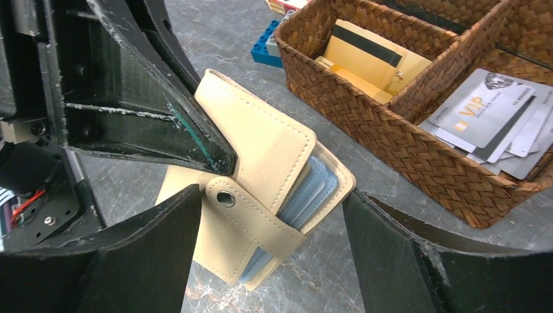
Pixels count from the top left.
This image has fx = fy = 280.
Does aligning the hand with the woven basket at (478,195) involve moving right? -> Yes
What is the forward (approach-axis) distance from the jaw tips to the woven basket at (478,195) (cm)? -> The approach depth from the fingertips to the woven basket at (478,195) is about 2.3 centimetres.
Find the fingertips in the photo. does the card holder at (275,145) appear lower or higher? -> The card holder at (275,145) is higher in the photo.
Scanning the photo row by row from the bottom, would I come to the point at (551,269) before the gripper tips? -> Yes.
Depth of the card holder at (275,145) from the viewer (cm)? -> The range from the camera to the card holder at (275,145) is 12.7 centimetres.
